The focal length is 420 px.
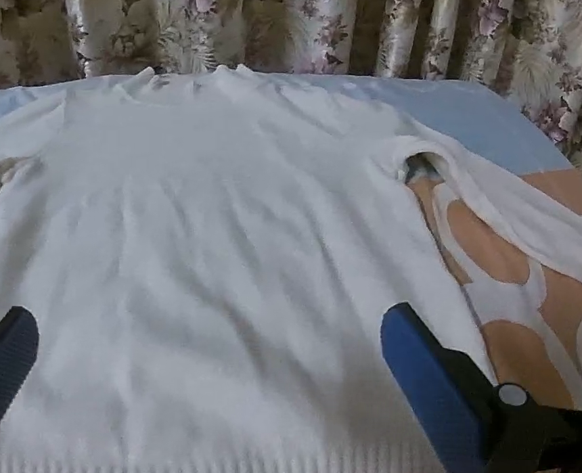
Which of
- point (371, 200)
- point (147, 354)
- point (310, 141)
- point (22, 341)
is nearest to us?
point (22, 341)

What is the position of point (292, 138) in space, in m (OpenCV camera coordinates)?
(0.003, -0.101, 0.423)

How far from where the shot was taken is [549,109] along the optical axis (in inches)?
27.90

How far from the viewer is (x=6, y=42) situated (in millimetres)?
548

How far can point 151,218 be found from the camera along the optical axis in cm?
32.1

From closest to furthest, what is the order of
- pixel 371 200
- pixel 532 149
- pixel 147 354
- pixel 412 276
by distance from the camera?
pixel 147 354, pixel 412 276, pixel 371 200, pixel 532 149

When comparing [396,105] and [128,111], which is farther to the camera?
[396,105]

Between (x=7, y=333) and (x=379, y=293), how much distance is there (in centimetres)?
24.2

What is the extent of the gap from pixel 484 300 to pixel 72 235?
32.7cm

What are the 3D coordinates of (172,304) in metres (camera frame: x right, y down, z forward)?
(-0.076, 0.046, 0.263)

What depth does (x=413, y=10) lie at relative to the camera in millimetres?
623

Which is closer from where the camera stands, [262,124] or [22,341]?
[22,341]

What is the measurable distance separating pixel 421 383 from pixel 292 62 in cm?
73.5

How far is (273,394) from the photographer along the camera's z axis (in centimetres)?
22.3

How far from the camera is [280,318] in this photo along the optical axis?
26.5cm

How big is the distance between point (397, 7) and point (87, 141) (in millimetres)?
554

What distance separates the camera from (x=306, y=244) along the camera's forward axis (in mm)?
318

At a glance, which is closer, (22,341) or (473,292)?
(22,341)

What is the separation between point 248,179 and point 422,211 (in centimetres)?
16.0

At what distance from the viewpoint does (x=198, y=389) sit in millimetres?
221

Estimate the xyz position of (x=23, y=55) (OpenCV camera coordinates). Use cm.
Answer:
(-48.7, -33.0, 59.9)

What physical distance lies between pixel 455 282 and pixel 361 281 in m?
0.073

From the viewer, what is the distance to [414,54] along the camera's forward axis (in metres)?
0.709
